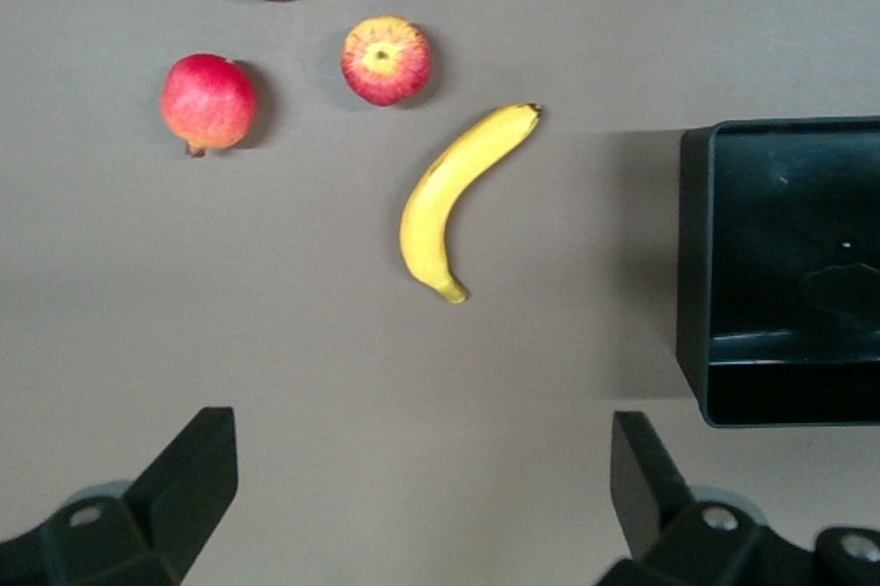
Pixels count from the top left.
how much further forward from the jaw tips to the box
36.1 cm
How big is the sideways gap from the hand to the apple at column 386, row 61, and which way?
5.1 cm left
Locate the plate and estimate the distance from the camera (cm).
I don't see a plate.
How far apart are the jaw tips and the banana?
39.0 cm
